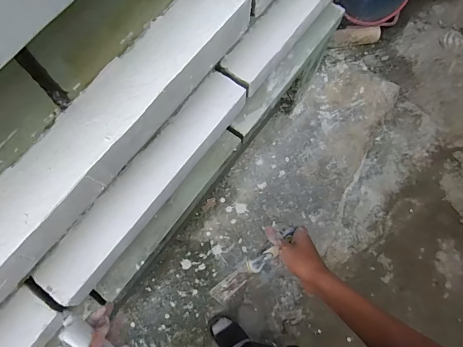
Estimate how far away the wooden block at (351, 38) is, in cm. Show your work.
Edge pixels: (331, 38), (381, 33)
Physical size ≈ 24.8 cm
Size in pixels = √((381 - 331)² + (38 - 33)²) = 50 px
Focal length ≈ 340 px
Distance = focal length · physical size / size in pixels = 340 · 24.8 / 50 = 168.6 cm
